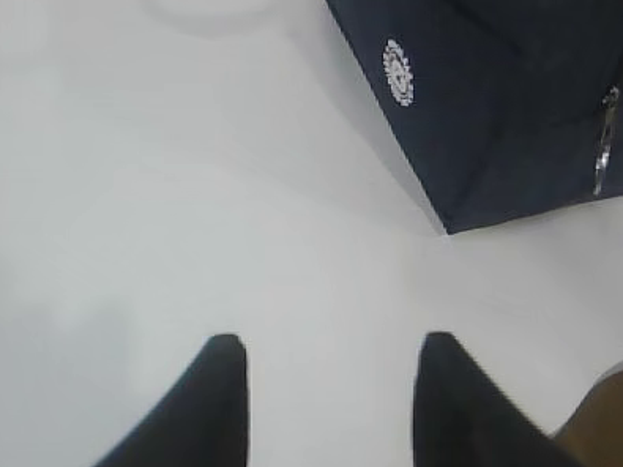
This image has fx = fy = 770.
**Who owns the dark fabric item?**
The photo doesn't show who owns it.

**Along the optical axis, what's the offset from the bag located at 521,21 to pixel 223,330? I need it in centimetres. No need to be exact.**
8 centimeters

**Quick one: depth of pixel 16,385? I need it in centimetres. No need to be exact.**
36 centimeters

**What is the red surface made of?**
The surface is white, not red; its material isn't clear.

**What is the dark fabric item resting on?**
The dark fabric item is on a white surface.

